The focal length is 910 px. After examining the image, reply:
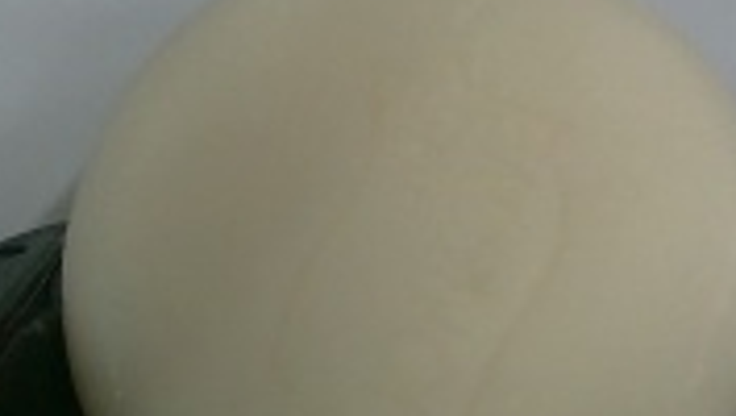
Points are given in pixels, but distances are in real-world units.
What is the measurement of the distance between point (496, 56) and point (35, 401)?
0.05 meters

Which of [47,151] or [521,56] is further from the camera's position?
[47,151]

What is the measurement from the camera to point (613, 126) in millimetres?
73

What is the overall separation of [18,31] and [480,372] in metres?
0.09

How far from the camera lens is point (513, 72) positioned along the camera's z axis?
0.241ft

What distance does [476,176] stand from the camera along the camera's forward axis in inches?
2.79

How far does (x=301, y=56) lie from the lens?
2.95 inches

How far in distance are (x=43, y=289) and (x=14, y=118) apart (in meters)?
0.05

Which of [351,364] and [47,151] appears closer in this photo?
[351,364]

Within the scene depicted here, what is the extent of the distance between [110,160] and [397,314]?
0.095ft

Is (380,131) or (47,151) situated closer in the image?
(380,131)

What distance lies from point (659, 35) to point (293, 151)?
0.03 metres

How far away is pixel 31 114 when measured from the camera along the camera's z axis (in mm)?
122

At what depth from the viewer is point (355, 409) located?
0.07 metres

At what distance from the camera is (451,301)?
6.9cm

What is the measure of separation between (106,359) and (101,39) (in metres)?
0.07

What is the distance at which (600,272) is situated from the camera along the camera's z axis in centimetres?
7.0

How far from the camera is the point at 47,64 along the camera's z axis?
124mm

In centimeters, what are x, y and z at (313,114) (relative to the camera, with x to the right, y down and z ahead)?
(-0.4, -0.7, 7.3)

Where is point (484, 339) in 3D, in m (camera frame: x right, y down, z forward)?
(0.009, 0.010, 0.069)

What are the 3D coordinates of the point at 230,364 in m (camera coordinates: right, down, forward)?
(-0.011, 0.012, 0.070)
